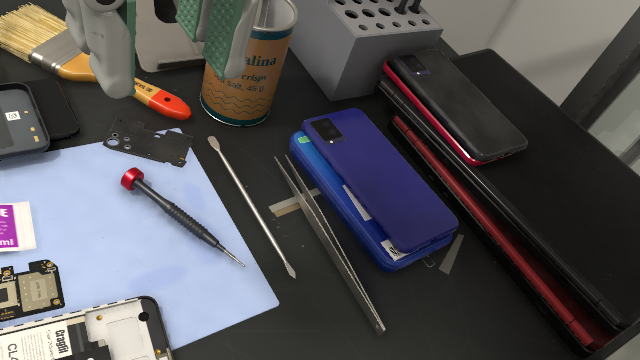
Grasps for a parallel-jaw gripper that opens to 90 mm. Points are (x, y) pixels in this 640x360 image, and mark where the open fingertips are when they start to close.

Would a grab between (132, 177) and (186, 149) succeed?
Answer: No

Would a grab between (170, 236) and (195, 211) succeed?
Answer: Yes

